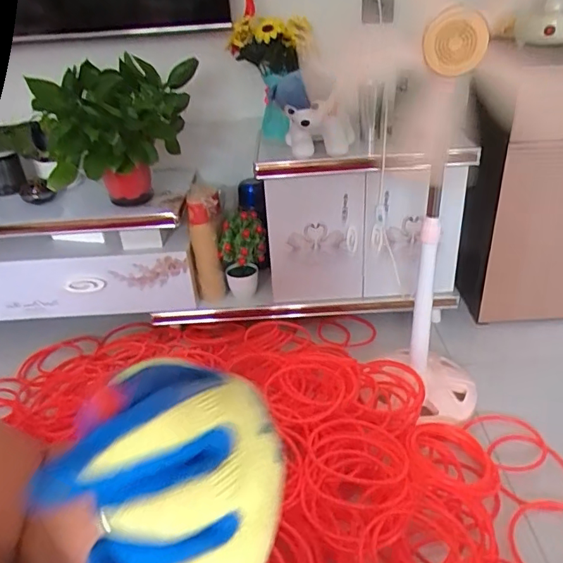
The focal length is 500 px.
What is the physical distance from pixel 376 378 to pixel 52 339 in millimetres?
914

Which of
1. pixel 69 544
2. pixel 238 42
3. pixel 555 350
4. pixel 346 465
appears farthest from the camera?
pixel 555 350

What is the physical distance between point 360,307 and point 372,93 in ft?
1.792

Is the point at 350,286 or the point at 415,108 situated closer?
the point at 415,108

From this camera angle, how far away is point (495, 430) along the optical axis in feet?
3.610

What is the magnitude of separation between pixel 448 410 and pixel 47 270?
3.558ft

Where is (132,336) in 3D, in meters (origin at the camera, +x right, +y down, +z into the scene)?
(-0.420, 0.154, 1.422)

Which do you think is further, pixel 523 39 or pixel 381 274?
pixel 381 274

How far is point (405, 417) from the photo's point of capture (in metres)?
1.071

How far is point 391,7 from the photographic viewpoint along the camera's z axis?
111.5 cm

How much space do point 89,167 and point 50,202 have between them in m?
0.303

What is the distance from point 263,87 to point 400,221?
18.65 inches

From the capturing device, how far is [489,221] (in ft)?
4.429

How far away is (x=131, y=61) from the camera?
3.788 ft

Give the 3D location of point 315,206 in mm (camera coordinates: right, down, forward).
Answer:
(84, -183, 1235)

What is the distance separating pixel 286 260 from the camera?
1.347 meters

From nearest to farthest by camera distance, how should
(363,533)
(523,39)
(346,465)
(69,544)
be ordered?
(69,544) → (363,533) → (346,465) → (523,39)

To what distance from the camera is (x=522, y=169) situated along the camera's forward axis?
1.212m

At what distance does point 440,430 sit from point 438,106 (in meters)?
0.665

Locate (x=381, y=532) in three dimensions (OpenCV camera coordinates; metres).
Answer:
(0.163, 0.409, 0.822)

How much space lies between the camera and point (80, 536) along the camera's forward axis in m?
0.313

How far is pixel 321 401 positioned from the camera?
105.3cm

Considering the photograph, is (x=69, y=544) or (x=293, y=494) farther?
(x=293, y=494)
